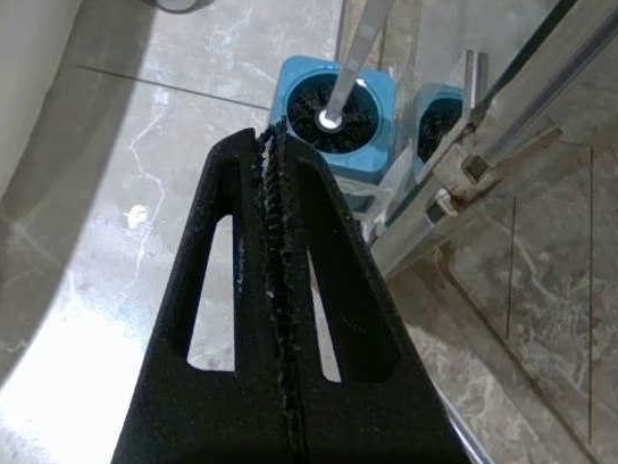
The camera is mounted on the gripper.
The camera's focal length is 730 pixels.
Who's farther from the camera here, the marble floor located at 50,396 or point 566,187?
From the camera's viewpoint, the farther of the marble floor located at 50,396 and point 566,187 is point 566,187.
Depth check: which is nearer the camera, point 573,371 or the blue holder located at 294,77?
When point 573,371 and the blue holder located at 294,77 are compared by distance to the camera, the closer is the blue holder located at 294,77.
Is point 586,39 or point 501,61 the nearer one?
Of point 586,39 and point 501,61, the lower depth value goes to point 586,39.
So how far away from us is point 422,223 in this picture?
Along the camera's viewing axis, point 422,223 is 539 mm out.
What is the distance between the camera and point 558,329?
The depth at point 558,329 is 753 mm.
